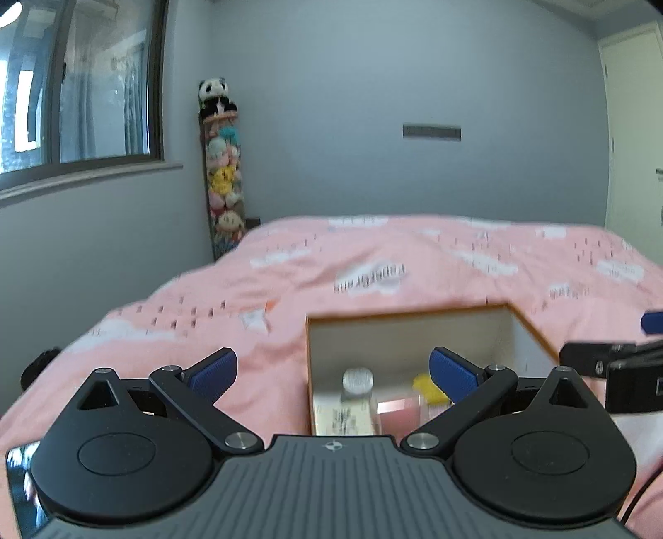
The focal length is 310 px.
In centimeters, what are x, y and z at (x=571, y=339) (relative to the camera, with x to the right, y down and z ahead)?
(34.6, 8.9, 34.4)

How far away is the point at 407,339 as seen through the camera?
1.297ft

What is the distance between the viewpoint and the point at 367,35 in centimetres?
167.6

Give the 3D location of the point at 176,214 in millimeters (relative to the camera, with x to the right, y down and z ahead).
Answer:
(-965, -387, 1706)

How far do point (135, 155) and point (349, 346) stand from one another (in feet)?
5.565

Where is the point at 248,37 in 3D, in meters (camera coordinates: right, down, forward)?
(-0.631, -1.780, 1.723)

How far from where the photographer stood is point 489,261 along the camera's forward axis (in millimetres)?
807

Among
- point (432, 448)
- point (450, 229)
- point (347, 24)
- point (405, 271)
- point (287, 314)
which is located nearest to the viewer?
point (432, 448)

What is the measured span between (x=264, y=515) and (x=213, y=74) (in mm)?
2544

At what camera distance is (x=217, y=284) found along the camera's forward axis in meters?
0.697

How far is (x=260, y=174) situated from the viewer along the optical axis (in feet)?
6.862

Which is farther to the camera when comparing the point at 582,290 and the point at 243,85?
the point at 243,85

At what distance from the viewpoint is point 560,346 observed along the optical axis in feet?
1.136

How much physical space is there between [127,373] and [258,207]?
2032 mm

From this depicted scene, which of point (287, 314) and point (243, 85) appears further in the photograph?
point (243, 85)

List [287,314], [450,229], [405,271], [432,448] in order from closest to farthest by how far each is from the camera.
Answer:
[432,448]
[287,314]
[405,271]
[450,229]

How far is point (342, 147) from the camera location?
197.9 centimetres

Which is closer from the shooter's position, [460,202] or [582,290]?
[582,290]

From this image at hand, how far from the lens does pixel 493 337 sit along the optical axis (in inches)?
16.23

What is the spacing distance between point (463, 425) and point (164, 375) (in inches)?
3.53

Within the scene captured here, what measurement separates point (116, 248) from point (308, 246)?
3.372ft

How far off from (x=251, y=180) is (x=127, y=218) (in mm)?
1021

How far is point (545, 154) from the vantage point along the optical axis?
5.811 ft
